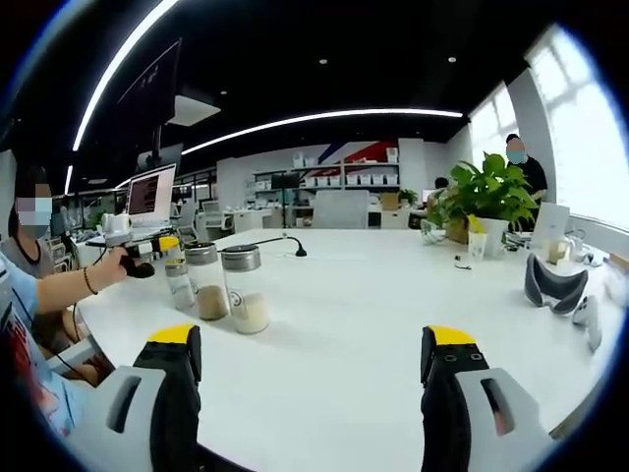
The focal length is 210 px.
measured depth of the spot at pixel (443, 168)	448.1 cm
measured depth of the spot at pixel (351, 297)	37.7 cm
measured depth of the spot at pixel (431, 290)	36.5 cm
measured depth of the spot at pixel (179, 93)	187.7 cm
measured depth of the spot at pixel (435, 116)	354.5 cm
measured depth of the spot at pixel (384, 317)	29.7 cm
